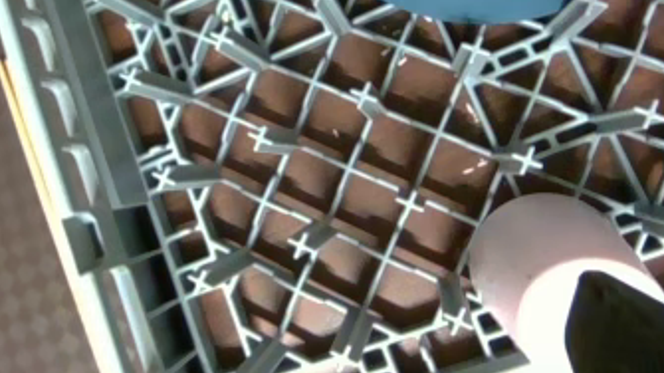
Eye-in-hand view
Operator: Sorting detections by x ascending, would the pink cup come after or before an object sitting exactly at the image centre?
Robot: after
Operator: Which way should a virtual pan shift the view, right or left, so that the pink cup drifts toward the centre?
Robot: right
